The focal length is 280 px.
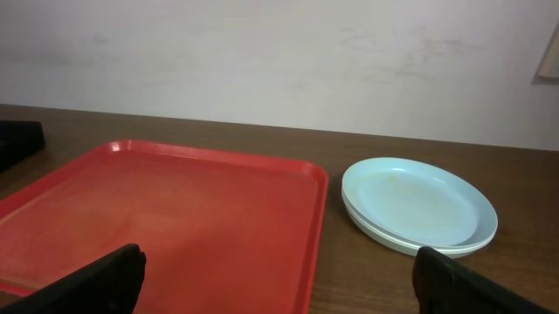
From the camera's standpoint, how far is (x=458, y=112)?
55.8 cm

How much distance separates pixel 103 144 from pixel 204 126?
202 mm

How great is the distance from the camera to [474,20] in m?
0.48

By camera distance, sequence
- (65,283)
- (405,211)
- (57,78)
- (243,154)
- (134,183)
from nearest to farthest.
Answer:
(65,283)
(405,211)
(134,183)
(243,154)
(57,78)

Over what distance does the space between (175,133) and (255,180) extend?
255mm

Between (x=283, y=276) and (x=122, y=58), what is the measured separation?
603mm

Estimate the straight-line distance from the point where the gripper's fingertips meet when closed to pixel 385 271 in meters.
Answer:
0.25

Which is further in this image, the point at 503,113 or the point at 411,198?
the point at 503,113

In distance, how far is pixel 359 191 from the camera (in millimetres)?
394

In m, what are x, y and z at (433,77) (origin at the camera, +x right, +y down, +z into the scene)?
(0.298, -0.150, 0.536)

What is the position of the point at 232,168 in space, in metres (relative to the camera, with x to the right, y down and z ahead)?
(-0.074, 0.022, 0.475)

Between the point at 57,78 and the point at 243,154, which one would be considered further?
the point at 57,78

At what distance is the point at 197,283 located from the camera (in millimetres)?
281

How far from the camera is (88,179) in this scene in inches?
17.36

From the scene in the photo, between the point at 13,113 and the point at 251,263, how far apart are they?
0.77 metres

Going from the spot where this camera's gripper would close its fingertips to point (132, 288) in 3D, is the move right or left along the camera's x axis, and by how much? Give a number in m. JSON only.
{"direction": "left", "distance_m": 0.046}

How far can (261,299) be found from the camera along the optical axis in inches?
10.54

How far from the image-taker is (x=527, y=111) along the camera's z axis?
53.2 cm

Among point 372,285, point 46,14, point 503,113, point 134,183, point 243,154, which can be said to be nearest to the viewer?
point 372,285

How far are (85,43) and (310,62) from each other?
0.51 m

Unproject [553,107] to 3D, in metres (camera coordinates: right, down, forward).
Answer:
(0.513, -0.090, 0.522)

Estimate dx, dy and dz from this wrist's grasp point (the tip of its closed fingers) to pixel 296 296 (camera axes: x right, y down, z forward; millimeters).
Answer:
(19, 100, 174)

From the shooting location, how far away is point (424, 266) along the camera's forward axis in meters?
0.09

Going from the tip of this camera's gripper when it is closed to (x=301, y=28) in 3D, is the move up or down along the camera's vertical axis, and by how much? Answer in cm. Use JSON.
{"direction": "up", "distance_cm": 27.9}

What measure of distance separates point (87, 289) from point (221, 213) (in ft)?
1.02

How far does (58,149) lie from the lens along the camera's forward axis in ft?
1.75
